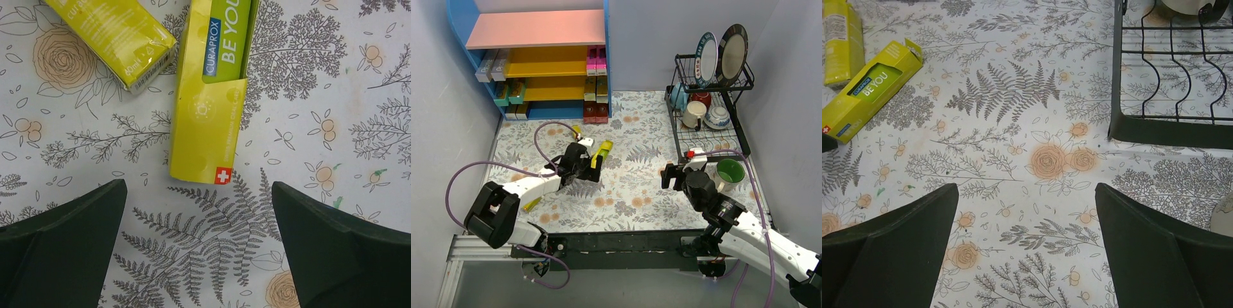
Guess how far the point at x=67, y=161 is from the lens. about 16.9 centimetres
Tell which is farther away: the yellow toothpaste box at x=209, y=109 or the point at x=31, y=133. the point at x=31, y=133
Checking: how far is the point at x=307, y=79 from my camera right now? about 17.8 centimetres
